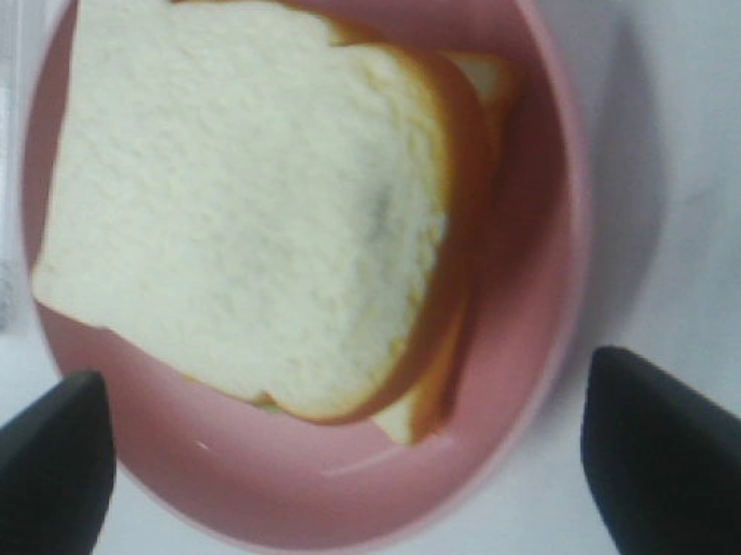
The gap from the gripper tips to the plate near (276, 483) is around 14 centimetres.
